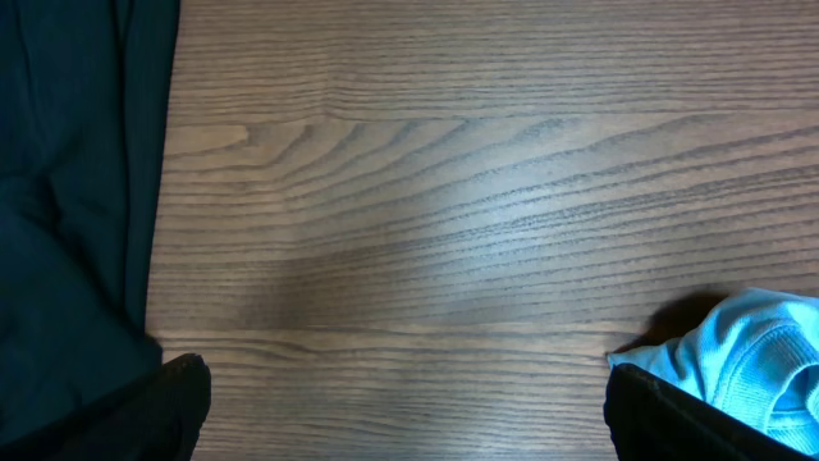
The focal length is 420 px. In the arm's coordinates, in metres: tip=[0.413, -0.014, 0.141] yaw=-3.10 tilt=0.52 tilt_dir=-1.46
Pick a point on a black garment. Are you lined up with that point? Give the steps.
Black garment: at (86, 49)
Going straight down, the gripper lands at: (418, 305)
Error right in the image ≈ -0.196 m
Error up in the image ≈ 0.147 m
Image right, in the arm's axes = (cos(yaw), sin(yaw)) = (cos(-3.10), sin(-3.10)) = (-0.999, -0.042)
Image up, in the arm's axes = (-sin(yaw), cos(yaw)) = (0.042, -0.999)
Move = error right × image right + error up × image up = -0.196 × (-0.999, -0.042) + 0.147 × (0.042, -0.999) = (0.202, -0.139) m
Target = tip + move = (0.413, -0.014) + (0.202, -0.139) = (0.615, -0.153) m
Distance to move = √(0.202² + (-0.139)²) = 0.245 m
Lined up (within 0.02 m)? 0.245 ≥ 0.02, so no
